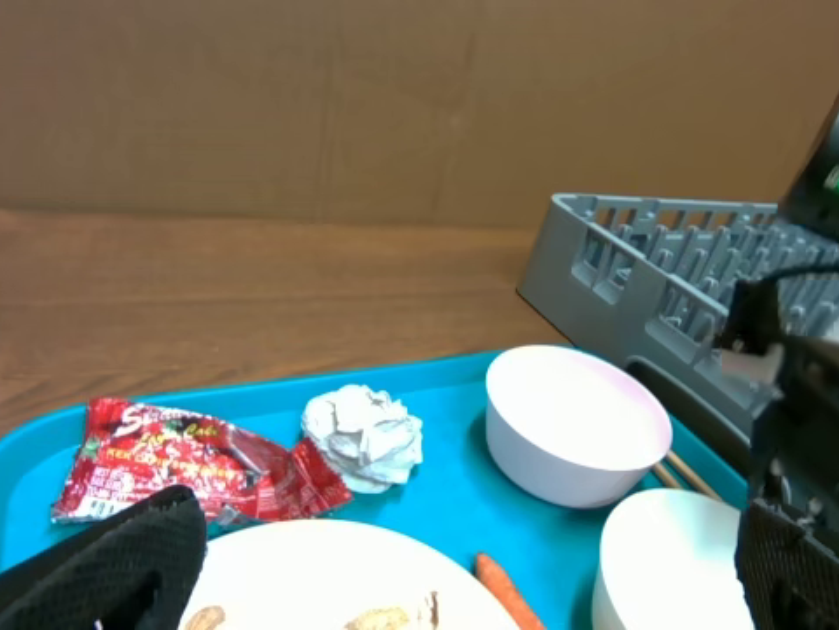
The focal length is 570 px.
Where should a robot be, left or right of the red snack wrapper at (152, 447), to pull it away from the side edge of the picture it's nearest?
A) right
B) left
A)
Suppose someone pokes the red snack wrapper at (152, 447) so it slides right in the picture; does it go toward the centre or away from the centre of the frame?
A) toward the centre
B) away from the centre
A)
